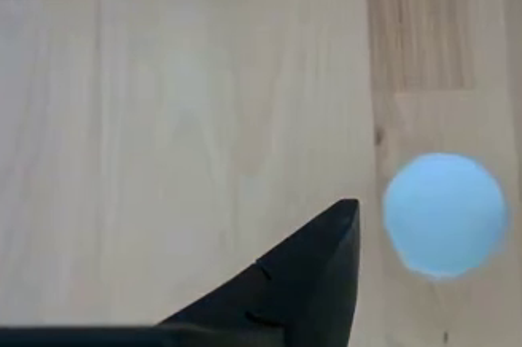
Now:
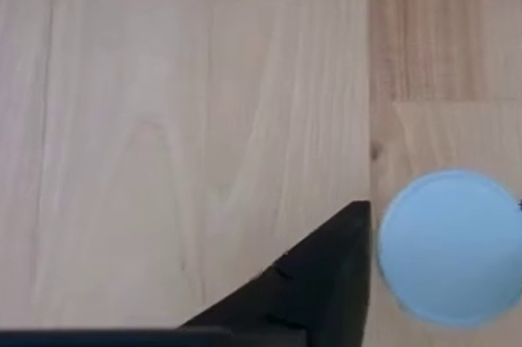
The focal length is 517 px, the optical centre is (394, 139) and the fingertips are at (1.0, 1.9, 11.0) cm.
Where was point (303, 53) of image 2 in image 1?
[312, 54]
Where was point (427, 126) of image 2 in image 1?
[423, 112]
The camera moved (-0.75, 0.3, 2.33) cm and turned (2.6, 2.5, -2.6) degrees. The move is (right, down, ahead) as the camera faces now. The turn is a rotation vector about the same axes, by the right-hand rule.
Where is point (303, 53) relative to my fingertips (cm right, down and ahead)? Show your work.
In image 1: (312, 54)
Lens distortion: small
Corrected for the turn = (312, 54) rotated by (-2.6, -2.5, 2.6) degrees = (293, 73)
Disparity in y = 73 - 53 = 20 px
Pixels from centre = 73 - 139 = -66 px
Depth = (focal length * move down - pixels from centre * move ahead) / disparity = (517 * 0.3 - (-66) * 2.33) / 20 = (155.1 - (-153.78)) / 20 = 308.88 / 20 = 15.4 cm
Right of the camera = (x - centre x) * depth / focal length = (303 - 394) * 15.4 / 517 = -2.7 cm
Down from the camera = (y - centre y) * depth / focal length = (53 - 139) * 15.4 / 517 = -2.6 cm
Offset = (right, down, depth) - fingertips = (-2.7, -2.6, 15.4) - (1.0, 1.9, 11.0) = (-3.7, -4.5, 4.4) cm
Between the fingers? no
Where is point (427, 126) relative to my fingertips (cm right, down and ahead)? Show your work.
In image 1: (423, 112)
Lens distortion: small
Corrected for the turn = (423, 112) rotated by (-2.6, -2.5, 2.6) degrees = (401, 136)
Disparity in x = 401 - 427 = -26 px
Pixels from centre = 401 - 394 = 7 px
Depth = (focal length * move right - pixels from centre * move ahead) / disparity = (517 * (-0.75) - 7 * 2.33) / (-26) = (-387.75 - 16.31) / (-26) = -404.06 / (-26) = 15.5 cm
Right of the camera = (x - centre x) * depth / focal length = (427 - 394) * 15.5 / 517 = 1.0 cm
Down from the camera = (y - centre y) * depth / focal length = (126 - 139) * 15.5 / 517 = -0.4 cm
Offset = (right, down, depth) - fingertips = (1.0, -0.4, 15.5) - (1.0, 1.9, 11.0) = (0.0, -2.3, 4.5) cm
Between the fingers? no
